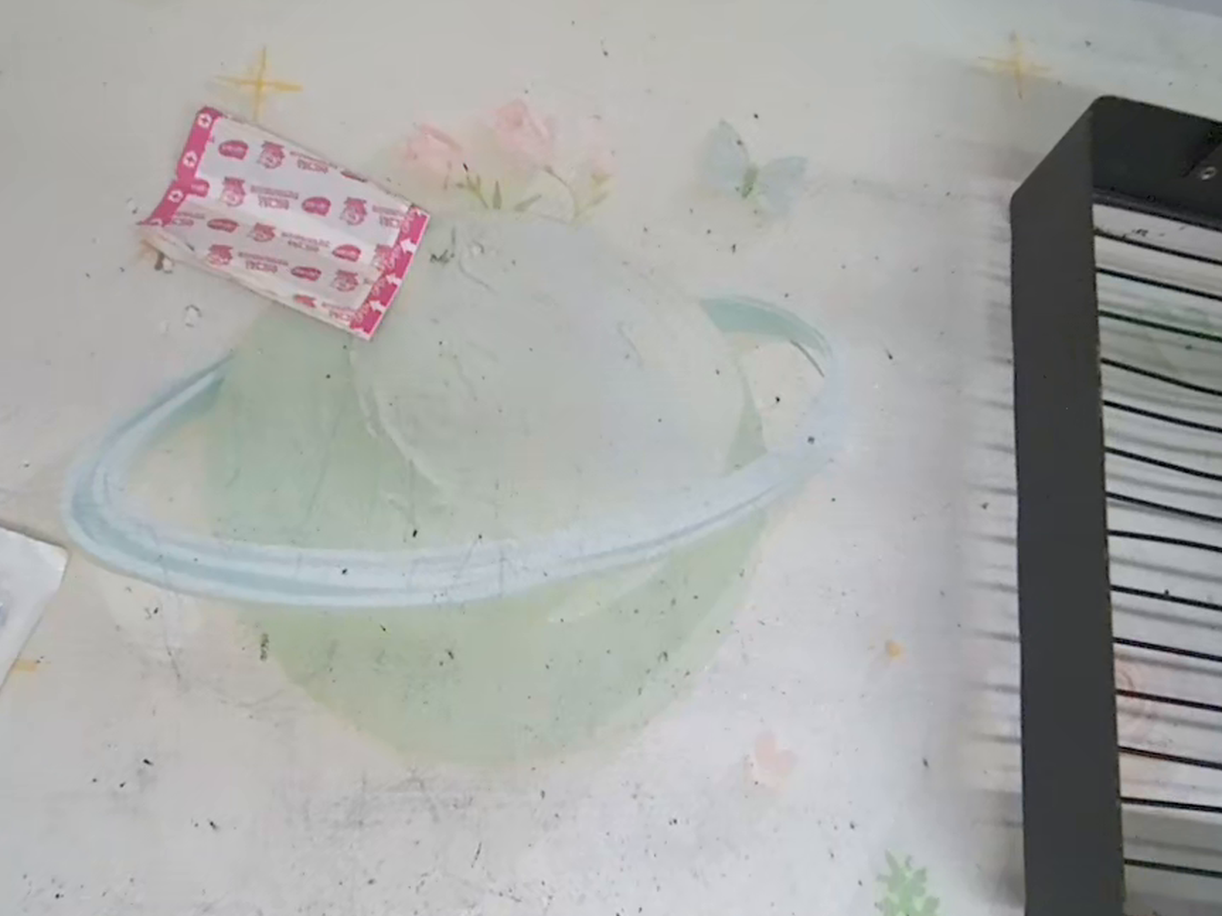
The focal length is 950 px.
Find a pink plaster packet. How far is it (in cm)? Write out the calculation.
Location: (286, 218)
Edge pixels: (175, 176), (403, 284)
Size in pixels = sqrt((403 - 175)^2 + (284 - 176)^2) = 252 px
Physical size ≈ 8.9 cm
Depth = focal length * physical size / size in pixels = 950 * 8.9 / 252 = 33.6 cm
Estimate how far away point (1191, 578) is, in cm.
37.4
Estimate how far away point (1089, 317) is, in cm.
31.9
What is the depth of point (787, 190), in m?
0.393
